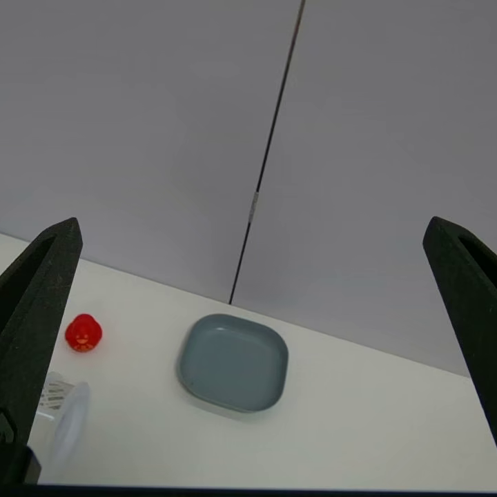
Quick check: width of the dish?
142 mm
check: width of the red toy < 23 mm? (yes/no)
No
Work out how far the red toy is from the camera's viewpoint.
572 mm
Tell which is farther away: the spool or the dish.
The dish
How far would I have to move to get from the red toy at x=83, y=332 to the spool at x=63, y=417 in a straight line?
152 mm
